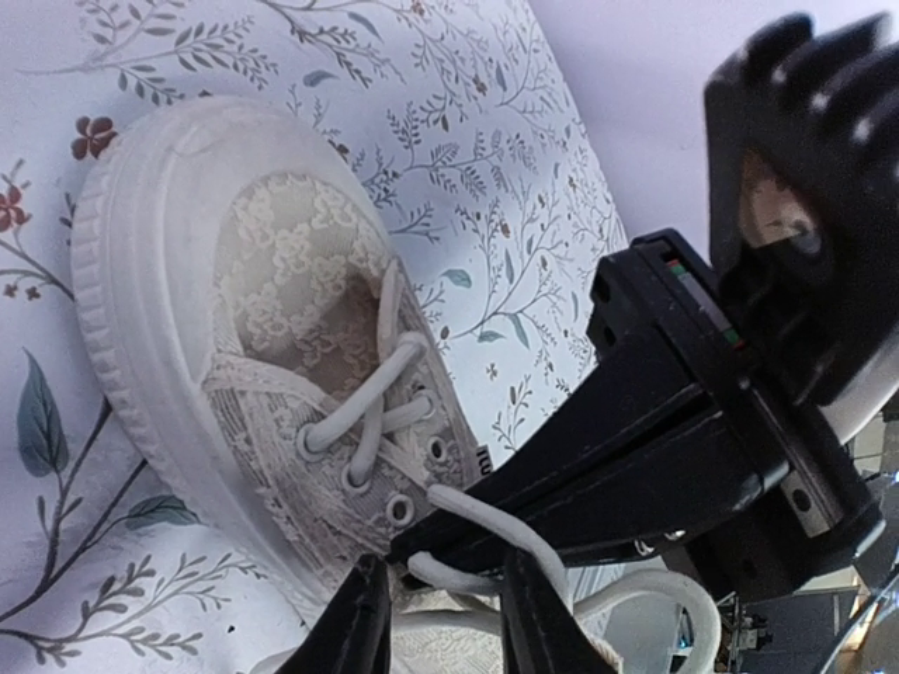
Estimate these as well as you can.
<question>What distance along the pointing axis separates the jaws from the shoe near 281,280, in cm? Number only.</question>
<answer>5.2</answer>
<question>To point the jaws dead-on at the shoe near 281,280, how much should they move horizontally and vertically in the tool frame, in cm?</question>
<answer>left: 4.4 and up: 4.7</answer>
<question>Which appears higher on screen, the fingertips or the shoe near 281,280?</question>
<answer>the shoe near 281,280</answer>
